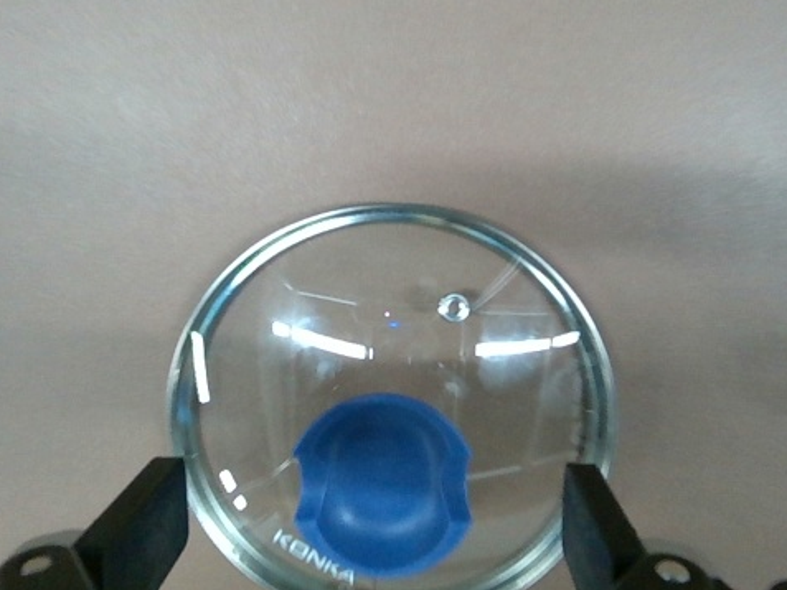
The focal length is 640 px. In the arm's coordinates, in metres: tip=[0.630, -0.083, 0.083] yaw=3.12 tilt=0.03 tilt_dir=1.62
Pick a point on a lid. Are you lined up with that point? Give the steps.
Lid: pixel (390, 378)
Spot straight below the gripper: (383, 441)
Gap right in the image ≈ 0.001 m
Gap up in the image ≈ 0.004 m
Image right, in the arm's axes = (cos(yaw), sin(yaw)) = (cos(3.12), sin(3.12)) = (-1.000, 0.022)
Image up, in the arm's axes = (-sin(yaw), cos(yaw)) = (-0.022, -1.000)
Move = gap right * image right + gap up * image up = 0.001 * (-1.000, 0.022) + 0.004 * (-0.022, -1.000) = (-0.001, -0.004) m
Goal = tip + move = (0.630, -0.083) + (-0.001, -0.004) = (0.629, -0.087) m
Length of the move = sqrt((-0.001)^2 + (-0.004)^2) = 0.004 m
Lined up (within 0.02 m)? 0.004 < 0.02, so yes
